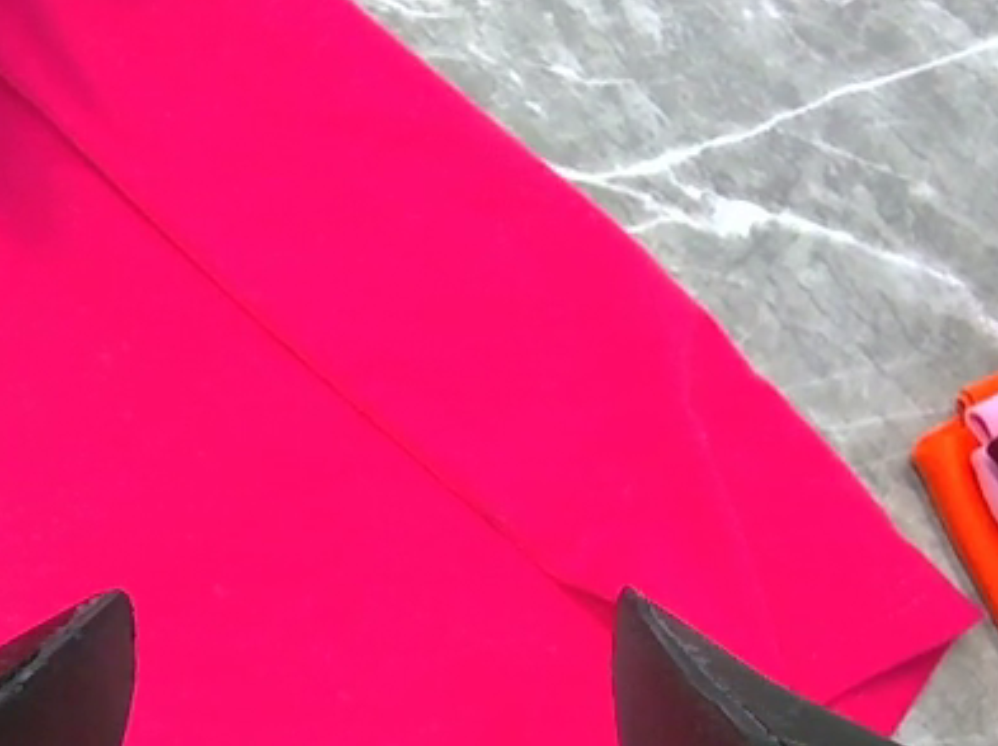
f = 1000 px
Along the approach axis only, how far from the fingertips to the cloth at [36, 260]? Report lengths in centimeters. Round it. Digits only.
17
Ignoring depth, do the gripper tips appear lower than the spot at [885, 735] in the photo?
no
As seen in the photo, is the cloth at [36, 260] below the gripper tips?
no
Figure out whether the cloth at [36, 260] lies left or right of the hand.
left
